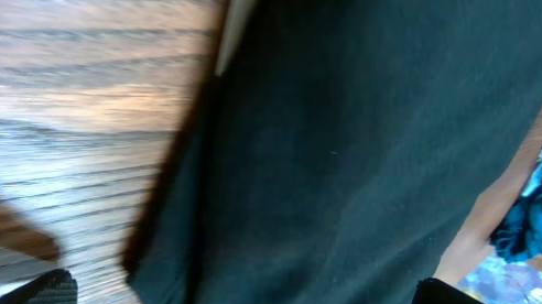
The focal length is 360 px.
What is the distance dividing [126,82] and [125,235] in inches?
1.87

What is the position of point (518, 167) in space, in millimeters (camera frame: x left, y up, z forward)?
(-301, -20, 453)

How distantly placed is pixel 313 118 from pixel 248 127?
1.7cm

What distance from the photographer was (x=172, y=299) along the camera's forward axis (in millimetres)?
124

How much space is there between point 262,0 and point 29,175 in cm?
7.0

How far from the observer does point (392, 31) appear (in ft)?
0.298

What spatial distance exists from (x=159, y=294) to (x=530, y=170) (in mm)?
564

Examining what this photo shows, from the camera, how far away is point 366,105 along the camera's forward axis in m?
0.098

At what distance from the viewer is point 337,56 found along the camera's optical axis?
9.0 centimetres

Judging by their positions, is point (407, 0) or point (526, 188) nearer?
point (407, 0)

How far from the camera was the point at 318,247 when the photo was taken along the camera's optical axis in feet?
0.392

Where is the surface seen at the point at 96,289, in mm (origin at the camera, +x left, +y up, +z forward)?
(54, -43, 106)

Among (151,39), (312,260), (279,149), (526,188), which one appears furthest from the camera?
(526,188)

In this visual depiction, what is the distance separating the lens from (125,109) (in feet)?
0.271

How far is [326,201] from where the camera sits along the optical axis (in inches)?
4.31

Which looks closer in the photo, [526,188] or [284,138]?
[284,138]

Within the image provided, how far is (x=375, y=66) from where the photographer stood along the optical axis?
93mm

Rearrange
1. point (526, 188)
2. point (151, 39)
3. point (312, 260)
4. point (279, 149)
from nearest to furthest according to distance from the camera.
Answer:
point (151, 39)
point (279, 149)
point (312, 260)
point (526, 188)

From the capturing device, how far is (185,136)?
0.099 metres

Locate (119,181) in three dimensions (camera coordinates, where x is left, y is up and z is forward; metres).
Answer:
(0.040, -0.008, 0.092)

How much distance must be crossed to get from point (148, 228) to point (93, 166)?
0.100ft

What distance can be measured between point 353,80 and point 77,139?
68 millimetres
